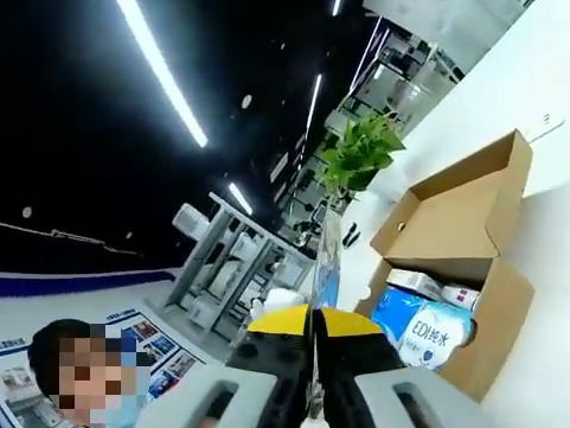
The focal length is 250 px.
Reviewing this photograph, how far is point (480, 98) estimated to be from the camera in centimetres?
39.4

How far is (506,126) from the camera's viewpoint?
0.850 ft

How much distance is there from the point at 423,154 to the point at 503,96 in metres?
0.366

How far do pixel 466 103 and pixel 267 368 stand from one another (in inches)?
28.09

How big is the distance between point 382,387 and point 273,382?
0.096 feet

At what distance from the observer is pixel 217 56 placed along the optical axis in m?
2.293

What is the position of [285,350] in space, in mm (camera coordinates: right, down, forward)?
(-1, 45, 73)

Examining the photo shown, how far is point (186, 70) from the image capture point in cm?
210.9

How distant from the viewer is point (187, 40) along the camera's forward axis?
5.975ft

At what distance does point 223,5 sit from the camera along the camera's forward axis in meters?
1.763

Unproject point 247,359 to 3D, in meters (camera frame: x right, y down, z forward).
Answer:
(-0.012, 0.045, 0.067)

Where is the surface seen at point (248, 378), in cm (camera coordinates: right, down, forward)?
(-1.1, 4.5, 5.7)

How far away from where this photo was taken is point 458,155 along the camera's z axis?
0.415 meters

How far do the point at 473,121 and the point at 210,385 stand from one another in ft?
1.958

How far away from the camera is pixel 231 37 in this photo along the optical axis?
7.267 feet

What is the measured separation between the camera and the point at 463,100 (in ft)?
1.652
